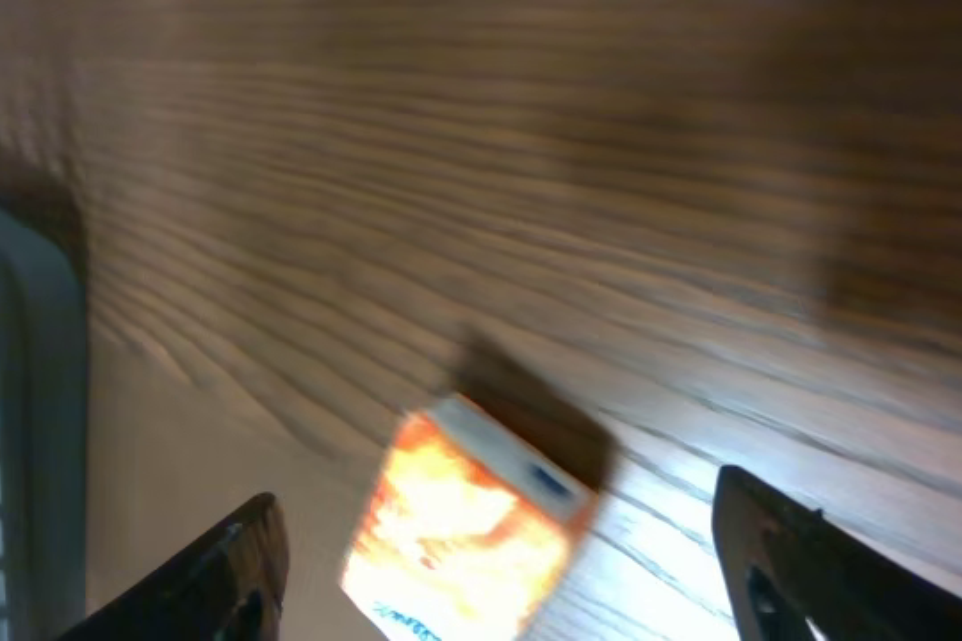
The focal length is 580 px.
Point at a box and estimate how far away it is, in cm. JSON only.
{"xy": [478, 515], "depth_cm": 14.4}
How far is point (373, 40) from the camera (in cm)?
17.8
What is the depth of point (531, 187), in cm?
15.5
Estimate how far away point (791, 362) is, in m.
0.126
